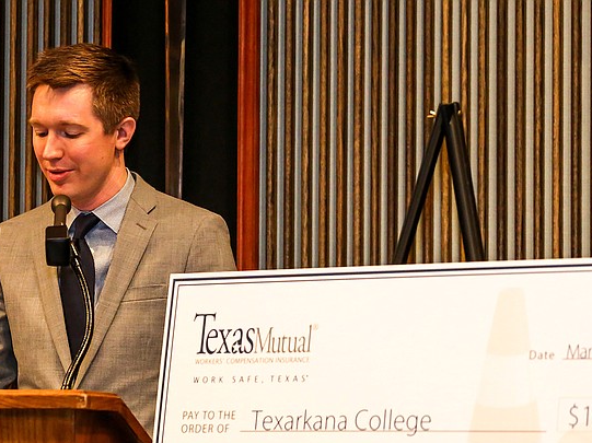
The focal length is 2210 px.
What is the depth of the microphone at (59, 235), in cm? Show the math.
Edges: (58, 195), (57, 268)
True size across the view ≈ 13.6 cm
Size in pixels = √((58 - 57)² + (268 - 195)²) = 73 px
Depth = focal length × true size / size in pixels = 2210 × 13.6 / 73 = 411.7 cm
